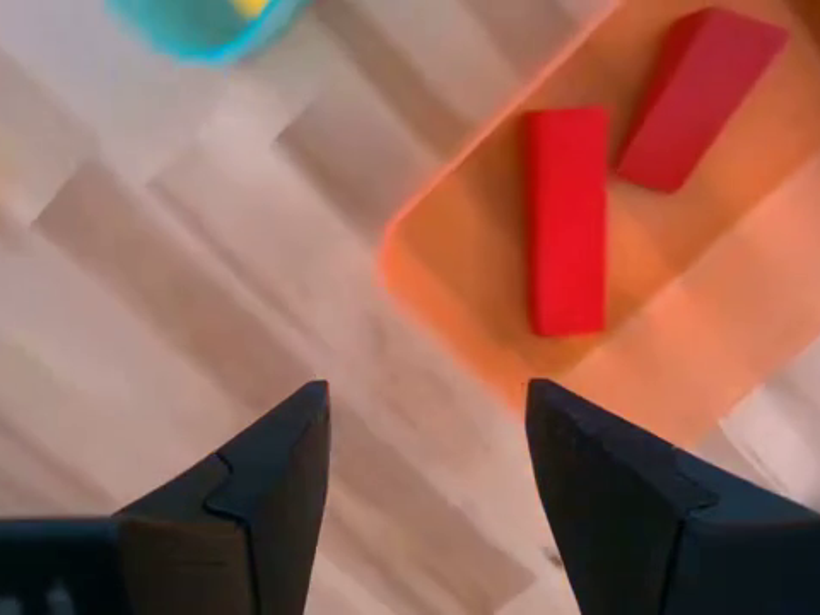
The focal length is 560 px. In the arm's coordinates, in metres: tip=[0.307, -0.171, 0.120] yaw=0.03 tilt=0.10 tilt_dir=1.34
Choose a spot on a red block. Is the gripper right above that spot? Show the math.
Red block: at (721, 45)
Where the gripper would land: (400, 273)
Error right in the picture ≈ 0.113 m
Error up in the picture ≈ 0.087 m
Picture right, in the arm's axes = (cos(yaw), sin(yaw)) = (cos(0.03), sin(0.03)) = (1.000, 0.030)
Picture up, in the arm's axes = (-sin(yaw), cos(yaw)) = (-0.030, 1.000)
Move = error right × picture right + error up × picture up = 0.113 × (1.000, 0.030) + 0.087 × (-0.030, 1.000) = (0.110, 0.090) m
New position = tip + move = (0.307, -0.171) + (0.110, 0.090) = (0.417, -0.081) m
Distance to move = √(0.110² + 0.090²) = 0.142 m
Lined up (within 0.02 m)? 0.142 ≥ 0.02, so no
